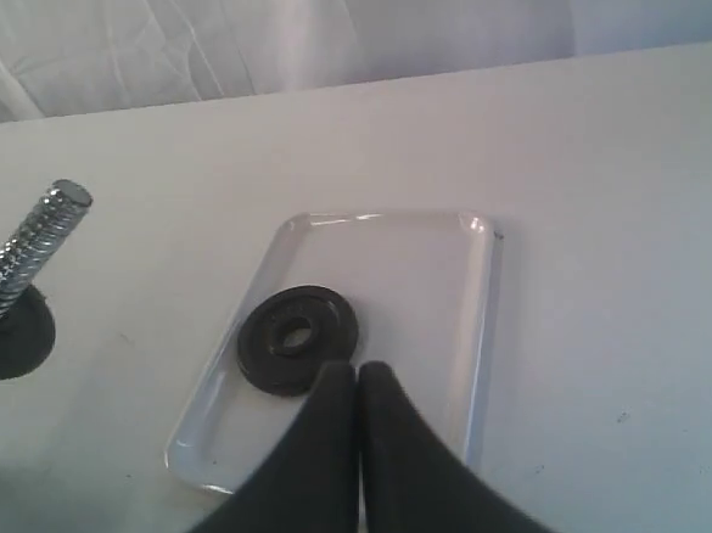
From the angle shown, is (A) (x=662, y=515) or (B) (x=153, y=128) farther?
(B) (x=153, y=128)

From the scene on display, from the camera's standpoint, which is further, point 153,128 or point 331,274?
point 153,128

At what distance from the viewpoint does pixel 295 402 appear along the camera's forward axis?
41.3 centimetres

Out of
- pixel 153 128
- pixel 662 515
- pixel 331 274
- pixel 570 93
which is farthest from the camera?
pixel 153 128

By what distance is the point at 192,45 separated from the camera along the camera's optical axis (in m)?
0.753

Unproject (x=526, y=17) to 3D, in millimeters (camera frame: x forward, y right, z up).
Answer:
(634, 181, 264)

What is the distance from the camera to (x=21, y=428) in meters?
0.445

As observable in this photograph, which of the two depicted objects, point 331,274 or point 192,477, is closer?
point 192,477

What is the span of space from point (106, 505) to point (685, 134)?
0.540m

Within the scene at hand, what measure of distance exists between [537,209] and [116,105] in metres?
0.634

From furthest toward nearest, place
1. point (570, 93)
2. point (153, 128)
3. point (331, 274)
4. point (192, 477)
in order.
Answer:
point (153, 128) → point (570, 93) → point (331, 274) → point (192, 477)

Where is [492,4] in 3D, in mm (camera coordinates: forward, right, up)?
(631, 144, 278)

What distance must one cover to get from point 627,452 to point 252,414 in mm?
232

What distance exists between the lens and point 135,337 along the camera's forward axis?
1.600 ft

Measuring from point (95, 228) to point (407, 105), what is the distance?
0.355 meters

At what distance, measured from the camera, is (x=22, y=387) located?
474 millimetres

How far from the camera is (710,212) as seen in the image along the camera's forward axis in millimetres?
461

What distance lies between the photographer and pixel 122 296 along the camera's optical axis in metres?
0.528

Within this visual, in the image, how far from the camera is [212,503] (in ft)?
1.230

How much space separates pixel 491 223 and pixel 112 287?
337 millimetres

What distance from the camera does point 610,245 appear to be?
0.457 metres

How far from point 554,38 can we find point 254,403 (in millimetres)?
496

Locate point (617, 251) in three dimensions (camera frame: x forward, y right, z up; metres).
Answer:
(0.452, 0.194, 0.012)
